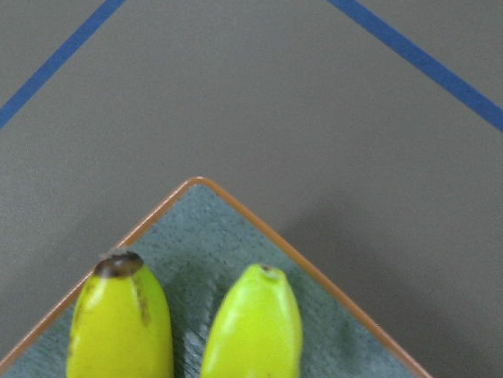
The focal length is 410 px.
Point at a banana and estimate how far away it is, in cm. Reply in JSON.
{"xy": [120, 339], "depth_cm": 13.4}
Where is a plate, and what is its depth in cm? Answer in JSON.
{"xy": [200, 237], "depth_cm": 16.7}
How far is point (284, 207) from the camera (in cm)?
22.3
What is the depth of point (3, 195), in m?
0.248
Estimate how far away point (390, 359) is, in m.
0.150
